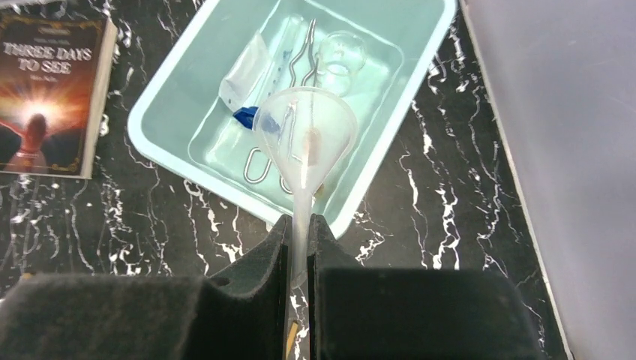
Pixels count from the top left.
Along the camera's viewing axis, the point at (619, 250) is 14.4in out.
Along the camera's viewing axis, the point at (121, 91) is 16.8in out.
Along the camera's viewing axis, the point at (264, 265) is 3.4in out.
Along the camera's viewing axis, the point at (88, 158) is 15.8in out.
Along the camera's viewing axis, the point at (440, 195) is 17.4in out.
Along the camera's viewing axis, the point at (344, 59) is 17.8in out.
